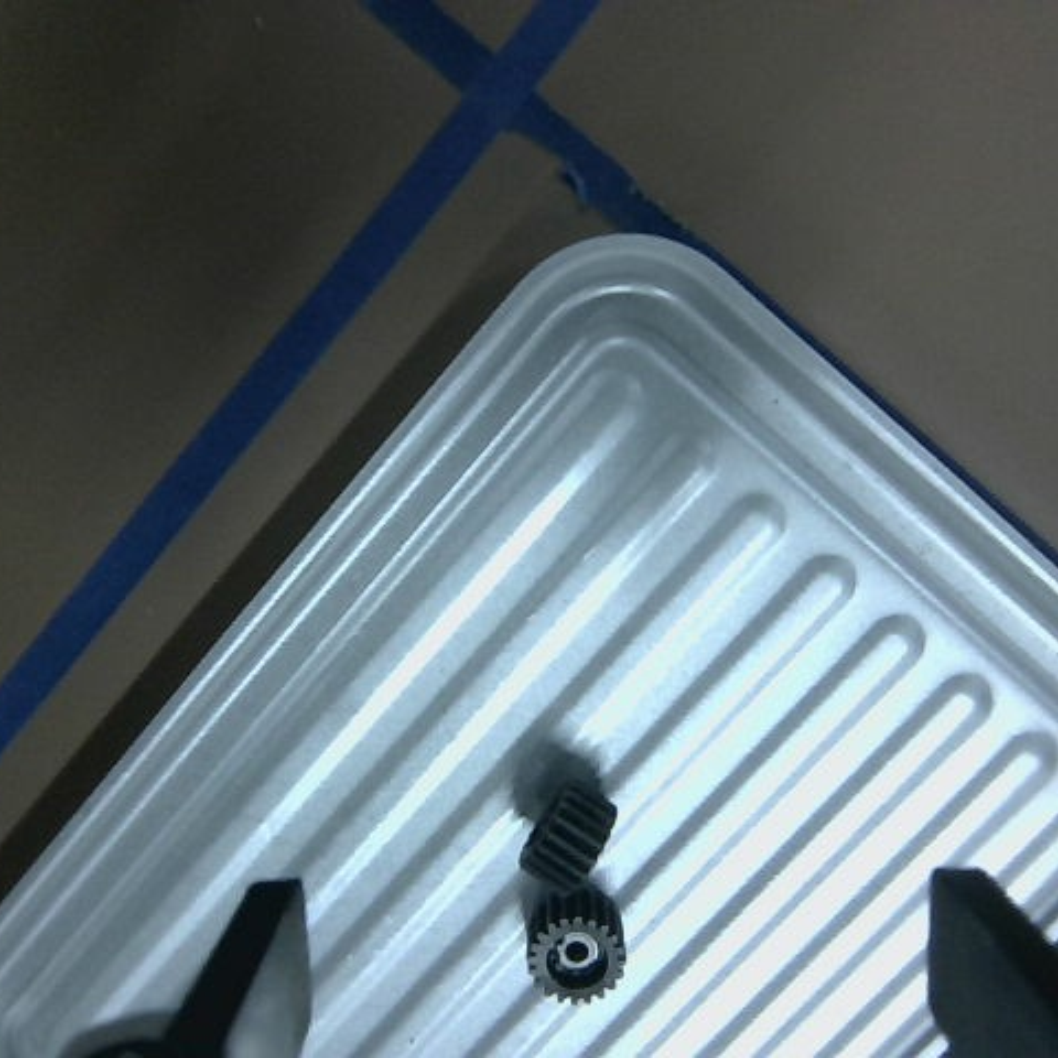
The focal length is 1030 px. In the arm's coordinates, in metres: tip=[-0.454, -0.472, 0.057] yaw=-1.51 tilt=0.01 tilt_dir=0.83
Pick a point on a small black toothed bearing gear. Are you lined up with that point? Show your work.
Small black toothed bearing gear: at (567, 838)
Spot straight below the gripper: (592, 762)
Error right in the image: about -0.006 m
Error up in the image: about -0.014 m
Image right, in the arm's axes = (cos(yaw), sin(yaw)) = (cos(-1.51), sin(-1.51)) = (0.061, -0.998)
Image up, in the arm's axes = (-sin(yaw), cos(yaw)) = (0.998, 0.061)
Move = error right * image right + error up * image up = -0.006 * (0.061, -0.998) + (-0.014) * (0.998, 0.061) = (-0.014, 0.005) m
Target = tip + move = (-0.454, -0.472) + (-0.014, 0.005) = (-0.468, -0.467) m
Length of the move = sqrt((-0.014)^2 + 0.005^2) = 0.015 m
Lined up (within 0.02 m)? 0.015 < 0.02, so yes
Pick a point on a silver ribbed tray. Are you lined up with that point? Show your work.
Silver ribbed tray: at (646, 545)
Spot straight below the gripper: (592, 762)
Error right in the image: about 0.012 m
Error up in the image: about 0.047 m
Image right, in the arm's axes = (cos(yaw), sin(yaw)) = (cos(-1.51), sin(-1.51)) = (0.061, -0.998)
Image up, in the arm's axes = (-sin(yaw), cos(yaw)) = (0.998, 0.061)
Move = error right * image right + error up * image up = 0.012 * (0.061, -0.998) + 0.047 * (0.998, 0.061) = (0.048, -0.009) m
Target = tip + move = (-0.454, -0.472) + (0.048, -0.009) = (-0.406, -0.481) m
Length of the move = sqrt(0.048^2 + (-0.009)^2) = 0.049 m
Lined up (within 0.02 m)? 0.049 >= 0.02, so no
